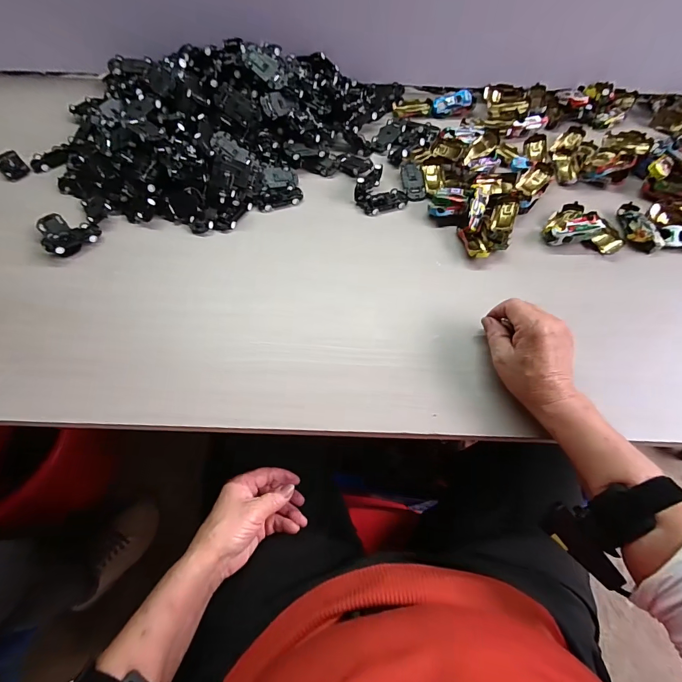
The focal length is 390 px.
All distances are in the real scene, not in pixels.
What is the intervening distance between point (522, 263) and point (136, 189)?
1.654 feet

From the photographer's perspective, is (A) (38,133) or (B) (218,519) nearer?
(B) (218,519)

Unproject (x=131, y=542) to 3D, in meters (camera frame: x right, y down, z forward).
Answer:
(-0.503, 0.484, 0.924)

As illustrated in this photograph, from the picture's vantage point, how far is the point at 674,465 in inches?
42.99

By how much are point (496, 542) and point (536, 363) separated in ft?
0.870

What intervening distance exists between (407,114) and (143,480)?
38.76 inches

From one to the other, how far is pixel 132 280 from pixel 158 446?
25.14 inches

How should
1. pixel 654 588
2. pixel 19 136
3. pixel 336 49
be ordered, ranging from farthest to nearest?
pixel 336 49, pixel 19 136, pixel 654 588

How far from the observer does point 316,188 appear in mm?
542

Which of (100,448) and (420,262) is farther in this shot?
(100,448)

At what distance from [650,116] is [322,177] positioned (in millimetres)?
554

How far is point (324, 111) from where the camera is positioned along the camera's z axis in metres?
0.572

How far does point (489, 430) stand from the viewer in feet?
1.320

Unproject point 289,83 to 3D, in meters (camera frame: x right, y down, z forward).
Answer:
(-0.073, -0.363, 0.545)

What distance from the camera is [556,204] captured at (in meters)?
0.531

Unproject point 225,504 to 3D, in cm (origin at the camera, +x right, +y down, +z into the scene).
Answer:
(-11.8, 16.7, 39.4)

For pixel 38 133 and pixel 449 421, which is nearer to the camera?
pixel 449 421

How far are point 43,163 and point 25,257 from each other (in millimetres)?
174

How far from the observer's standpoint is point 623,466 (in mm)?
312

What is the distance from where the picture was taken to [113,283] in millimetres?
481

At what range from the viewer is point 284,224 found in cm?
51.8

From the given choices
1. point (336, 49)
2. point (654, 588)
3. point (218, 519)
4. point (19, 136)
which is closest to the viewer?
point (654, 588)

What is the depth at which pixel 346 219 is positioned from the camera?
0.525 metres
